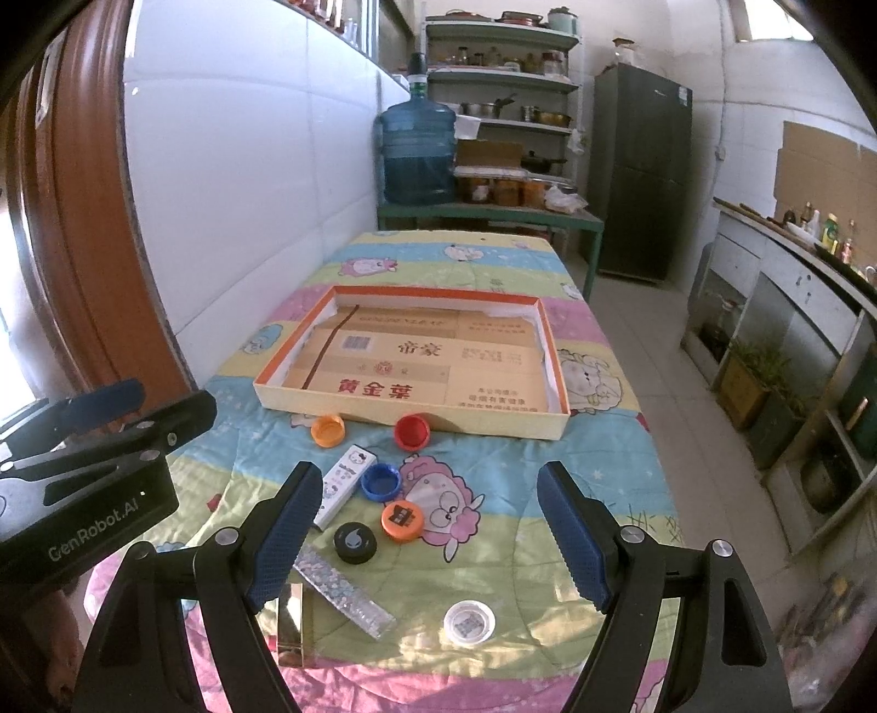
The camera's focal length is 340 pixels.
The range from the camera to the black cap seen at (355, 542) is 20.6 cm.
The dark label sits 22.0 cm from the camera.
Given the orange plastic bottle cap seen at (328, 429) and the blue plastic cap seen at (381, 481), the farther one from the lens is the orange plastic bottle cap.
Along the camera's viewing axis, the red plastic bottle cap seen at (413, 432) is 28.7 cm out.
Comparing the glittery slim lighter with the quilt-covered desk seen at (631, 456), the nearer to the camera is the glittery slim lighter.
